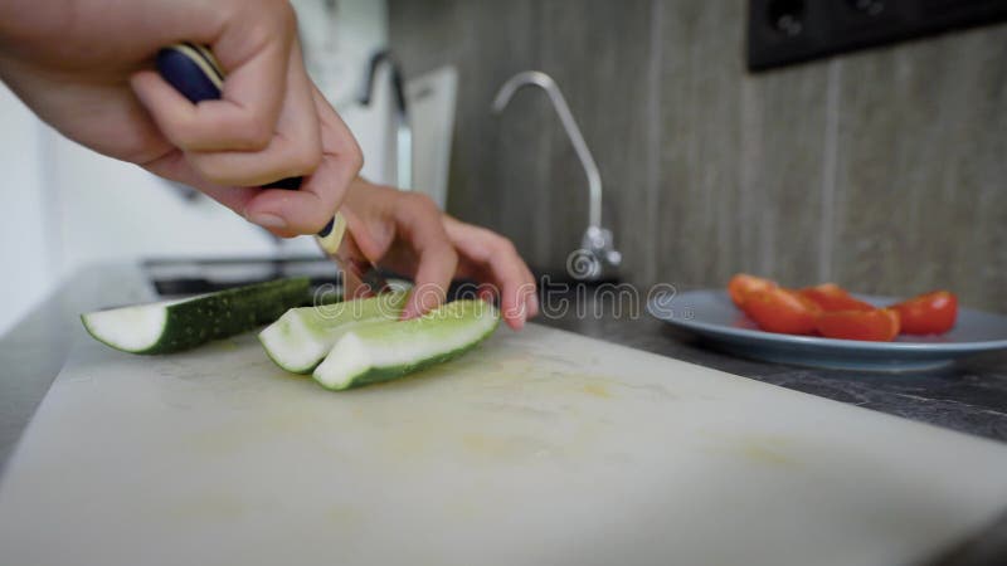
The camera depth at the knife located at 208,86 is 31.2 cm.
